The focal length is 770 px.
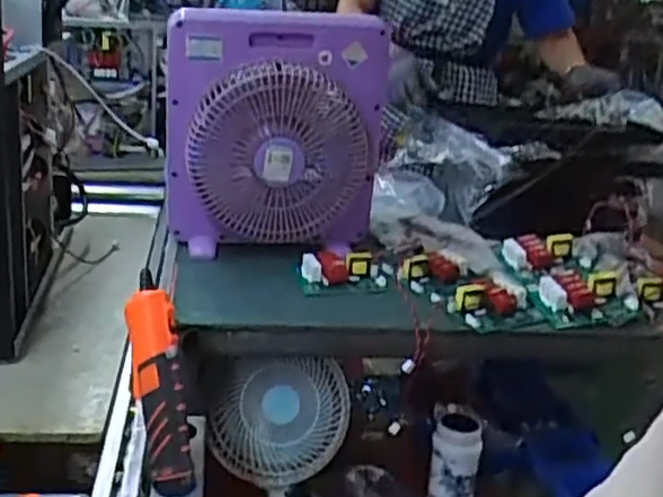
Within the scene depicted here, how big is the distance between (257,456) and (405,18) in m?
1.013

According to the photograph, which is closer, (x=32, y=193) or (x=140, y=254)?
(x=32, y=193)

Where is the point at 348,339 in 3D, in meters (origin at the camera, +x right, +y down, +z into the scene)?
(0.021, 0.114, 0.968)

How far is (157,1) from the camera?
4.817ft

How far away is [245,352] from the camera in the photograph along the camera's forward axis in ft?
3.235

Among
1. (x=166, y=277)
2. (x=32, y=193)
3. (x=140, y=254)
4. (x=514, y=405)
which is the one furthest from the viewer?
(x=514, y=405)

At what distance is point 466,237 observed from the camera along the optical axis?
1145mm

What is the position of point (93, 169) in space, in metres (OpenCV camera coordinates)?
(-0.496, -0.164, 1.562)

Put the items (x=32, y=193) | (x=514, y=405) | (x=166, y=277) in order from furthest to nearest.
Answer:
(x=514, y=405) → (x=166, y=277) → (x=32, y=193)

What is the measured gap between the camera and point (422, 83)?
1643mm

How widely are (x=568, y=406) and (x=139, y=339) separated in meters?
1.001

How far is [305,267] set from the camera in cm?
105.8

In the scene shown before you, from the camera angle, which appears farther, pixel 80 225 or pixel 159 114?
pixel 159 114

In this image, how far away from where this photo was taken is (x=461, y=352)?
97.2 cm

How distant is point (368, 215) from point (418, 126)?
424 millimetres

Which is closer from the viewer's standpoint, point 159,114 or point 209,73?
point 209,73

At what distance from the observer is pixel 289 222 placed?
3.594 feet

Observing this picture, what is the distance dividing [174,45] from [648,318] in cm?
71.5

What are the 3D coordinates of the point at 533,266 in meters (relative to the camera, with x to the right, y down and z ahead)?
(0.284, 0.025, 1.113)

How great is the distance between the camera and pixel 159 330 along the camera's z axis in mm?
724

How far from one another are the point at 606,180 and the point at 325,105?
0.483 meters

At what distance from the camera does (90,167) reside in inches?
61.52

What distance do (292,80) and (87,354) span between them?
445mm
